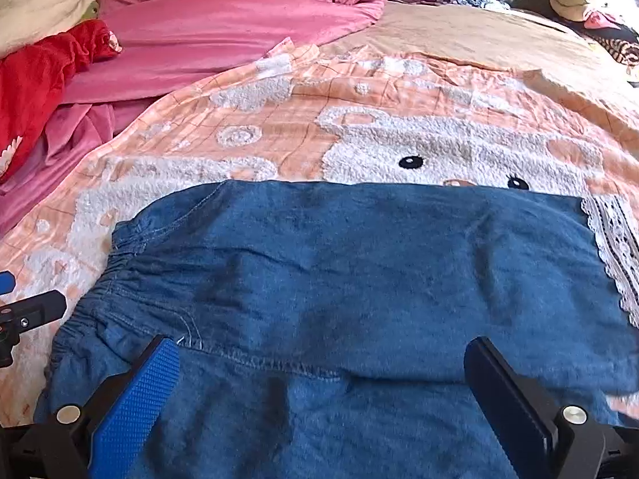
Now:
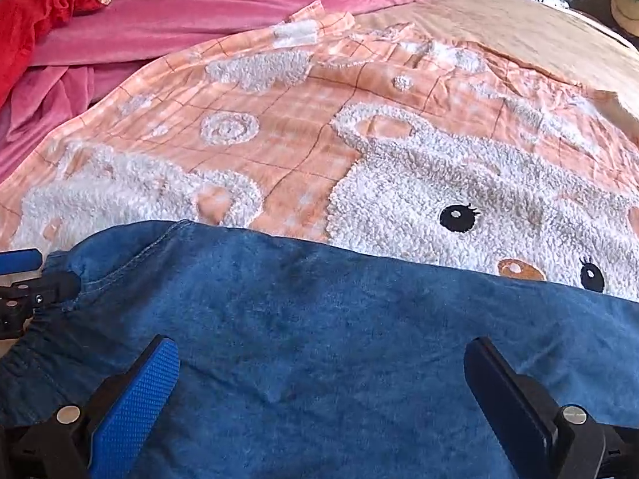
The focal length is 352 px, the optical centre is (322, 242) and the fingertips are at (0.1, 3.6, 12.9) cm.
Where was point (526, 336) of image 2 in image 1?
[465, 212]
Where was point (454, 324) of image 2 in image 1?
[415, 211]
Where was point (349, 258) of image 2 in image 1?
[341, 186]
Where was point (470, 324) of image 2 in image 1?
[426, 209]
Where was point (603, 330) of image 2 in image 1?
[527, 206]
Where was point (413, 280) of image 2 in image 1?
[384, 190]
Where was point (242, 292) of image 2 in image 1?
[276, 210]
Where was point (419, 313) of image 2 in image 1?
[392, 208]
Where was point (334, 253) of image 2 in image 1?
[331, 185]
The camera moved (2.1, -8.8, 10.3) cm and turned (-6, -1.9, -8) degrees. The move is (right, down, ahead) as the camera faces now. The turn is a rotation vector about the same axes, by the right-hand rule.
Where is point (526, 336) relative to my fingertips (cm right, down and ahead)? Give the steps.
Same point in image 1: (465, 212)
Lens distortion: too large to triangulate
Estimated depth: about 16.8 cm
Right of the camera: about 11.4 cm
Down from the camera: about 5.3 cm
Offset = (right, down, depth) - fingertips = (11.4, 5.3, 16.8) - (0.1, 3.6, 12.9) = (11.3, 1.7, 3.9) cm
Between the fingers? no
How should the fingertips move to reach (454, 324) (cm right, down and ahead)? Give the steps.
Same point in image 1: (415, 211)
Lens distortion: small
With the camera's turn undone = (415, 211) rotated by (6, 1.9, 8) degrees = (435, 187)
Disparity in y = 187 - 324 = -137 px
Pixels from centre = 187 - 242 = -55 px
Depth = (focal length * move down - pixels from centre * move ahead) / disparity = (352 * (-8.8) - (-55) * 10.3) / (-137) = (-3097.6 - (-566.5)) / (-137) = -2531.1 / (-137) = 18.5 cm
Right of the camera: about 7.5 cm
Down from the camera: about 4.7 cm
Offset = (right, down, depth) - fingertips = (7.5, 4.7, 18.5) - (0.1, 3.6, 12.9) = (7.4, 1.1, 5.6) cm
Between the fingers? no
